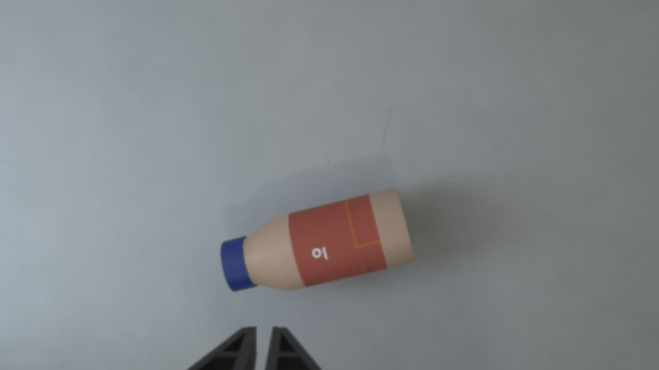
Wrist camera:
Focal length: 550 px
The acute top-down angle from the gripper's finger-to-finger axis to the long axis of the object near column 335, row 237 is 15°.
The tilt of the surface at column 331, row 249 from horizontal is 3°.
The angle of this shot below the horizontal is 86°.
